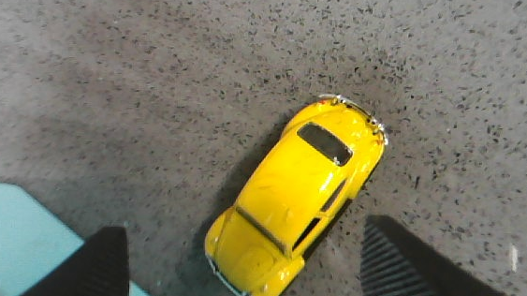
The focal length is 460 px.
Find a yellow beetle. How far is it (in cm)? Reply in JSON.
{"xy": [329, 147], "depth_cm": 20.3}
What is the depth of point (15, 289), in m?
0.20
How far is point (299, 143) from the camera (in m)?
0.20
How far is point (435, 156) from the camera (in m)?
0.22
